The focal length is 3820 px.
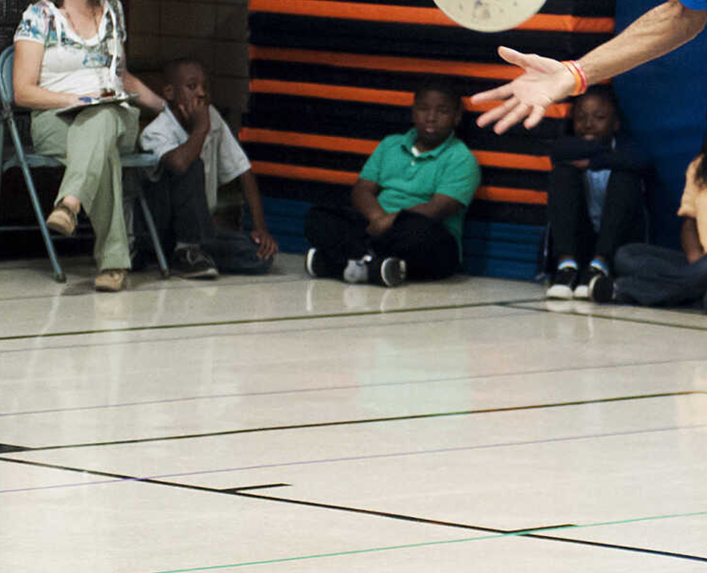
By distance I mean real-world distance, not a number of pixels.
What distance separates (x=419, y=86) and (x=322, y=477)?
25.3ft

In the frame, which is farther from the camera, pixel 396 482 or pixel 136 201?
pixel 136 201

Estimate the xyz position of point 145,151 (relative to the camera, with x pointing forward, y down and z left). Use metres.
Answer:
(17.04, -0.60, 0.93)

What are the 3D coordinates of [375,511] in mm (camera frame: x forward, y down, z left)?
(9717, 570, -57)

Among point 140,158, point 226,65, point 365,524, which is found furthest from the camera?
point 226,65

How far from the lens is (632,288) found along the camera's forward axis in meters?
16.4

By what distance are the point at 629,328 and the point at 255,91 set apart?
4266 millimetres

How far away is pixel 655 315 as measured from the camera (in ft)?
52.5

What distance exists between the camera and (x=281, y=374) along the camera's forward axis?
13.0m

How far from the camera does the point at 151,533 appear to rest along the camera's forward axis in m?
9.19

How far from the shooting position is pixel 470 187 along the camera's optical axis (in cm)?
1740

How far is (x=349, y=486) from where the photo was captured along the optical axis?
1019 cm

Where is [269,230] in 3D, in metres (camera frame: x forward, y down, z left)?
(19.13, -0.28, 0.42)

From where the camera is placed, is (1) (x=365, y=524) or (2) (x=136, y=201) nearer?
(1) (x=365, y=524)

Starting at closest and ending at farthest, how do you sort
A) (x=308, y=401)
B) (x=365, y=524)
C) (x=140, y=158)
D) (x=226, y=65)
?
(x=365, y=524), (x=308, y=401), (x=140, y=158), (x=226, y=65)

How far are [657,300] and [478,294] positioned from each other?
885 mm

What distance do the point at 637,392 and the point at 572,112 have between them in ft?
14.8

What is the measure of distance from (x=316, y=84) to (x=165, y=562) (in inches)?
395

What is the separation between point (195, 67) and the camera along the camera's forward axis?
17500mm

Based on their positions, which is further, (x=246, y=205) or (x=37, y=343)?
(x=246, y=205)

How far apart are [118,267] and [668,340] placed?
264cm

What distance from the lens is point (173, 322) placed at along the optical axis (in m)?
14.9

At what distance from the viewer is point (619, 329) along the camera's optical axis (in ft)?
50.1
